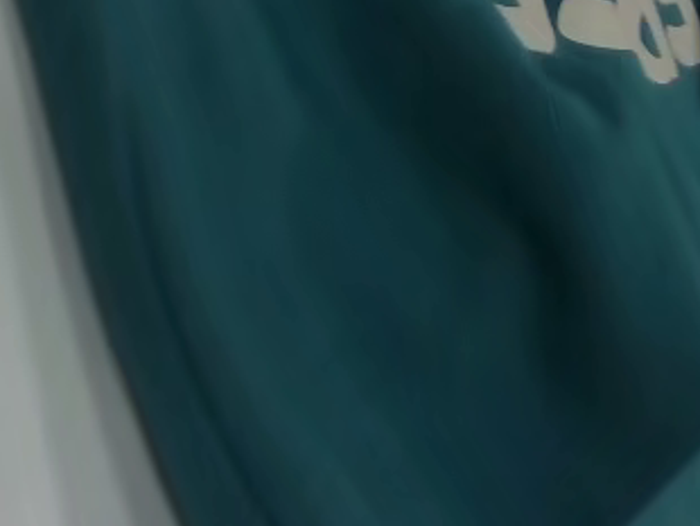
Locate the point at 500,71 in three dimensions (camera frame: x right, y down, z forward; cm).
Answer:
(2.5, -3.2, 23.0)

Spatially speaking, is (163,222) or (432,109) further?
(432,109)

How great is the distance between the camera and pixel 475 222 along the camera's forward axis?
232 mm

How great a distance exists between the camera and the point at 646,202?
0.232 metres

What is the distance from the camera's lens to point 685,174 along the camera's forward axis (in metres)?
0.363

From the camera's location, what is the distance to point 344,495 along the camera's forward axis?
8.00 inches

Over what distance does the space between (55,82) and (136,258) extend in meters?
0.027

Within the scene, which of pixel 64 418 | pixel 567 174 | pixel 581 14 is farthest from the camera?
pixel 581 14

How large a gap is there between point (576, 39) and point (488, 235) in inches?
4.75

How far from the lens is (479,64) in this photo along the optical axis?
23.1 centimetres

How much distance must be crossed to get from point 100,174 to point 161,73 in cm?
1.9

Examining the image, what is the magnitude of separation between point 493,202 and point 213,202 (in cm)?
5.4

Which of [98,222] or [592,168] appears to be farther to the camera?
[592,168]

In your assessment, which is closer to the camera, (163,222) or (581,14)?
(163,222)

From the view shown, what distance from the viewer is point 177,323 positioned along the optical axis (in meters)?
0.190

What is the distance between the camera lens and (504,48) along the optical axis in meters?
0.231

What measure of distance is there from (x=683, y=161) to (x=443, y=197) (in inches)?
6.04

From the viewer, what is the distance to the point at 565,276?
23.1 cm

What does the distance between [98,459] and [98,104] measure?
0.048 m

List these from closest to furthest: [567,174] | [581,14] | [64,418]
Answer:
1. [64,418]
2. [567,174]
3. [581,14]

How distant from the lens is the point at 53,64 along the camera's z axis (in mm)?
191

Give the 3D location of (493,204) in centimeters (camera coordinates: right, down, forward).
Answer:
(2.4, -1.0, 23.2)

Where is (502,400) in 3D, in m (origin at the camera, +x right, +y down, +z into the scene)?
(0.025, 0.023, 0.229)
